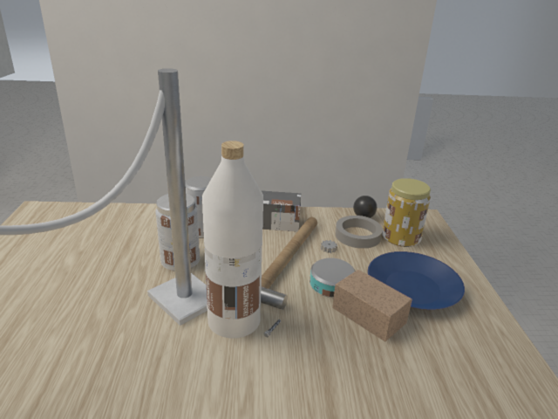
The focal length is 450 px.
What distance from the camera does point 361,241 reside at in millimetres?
958

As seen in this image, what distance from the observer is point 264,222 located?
1010mm

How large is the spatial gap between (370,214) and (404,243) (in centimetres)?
11.8

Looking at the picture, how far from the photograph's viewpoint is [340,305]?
30.54 inches

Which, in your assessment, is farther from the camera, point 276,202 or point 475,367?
point 276,202

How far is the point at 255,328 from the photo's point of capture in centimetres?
73.9

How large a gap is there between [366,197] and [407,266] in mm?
217

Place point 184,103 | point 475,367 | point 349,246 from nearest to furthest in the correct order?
1. point 475,367
2. point 349,246
3. point 184,103

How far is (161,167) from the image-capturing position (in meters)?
1.400

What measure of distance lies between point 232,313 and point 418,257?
1.373ft

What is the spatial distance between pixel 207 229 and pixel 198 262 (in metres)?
0.264

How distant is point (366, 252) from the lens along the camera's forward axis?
0.954 m

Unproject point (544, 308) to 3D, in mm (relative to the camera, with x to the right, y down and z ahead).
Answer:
(1159, 432, 1962)

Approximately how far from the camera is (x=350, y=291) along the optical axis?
0.752 metres

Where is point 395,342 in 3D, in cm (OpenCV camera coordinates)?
(18.8, 21.5, 72.6)

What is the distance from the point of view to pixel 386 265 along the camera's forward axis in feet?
2.929

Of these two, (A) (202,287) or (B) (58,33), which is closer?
(A) (202,287)

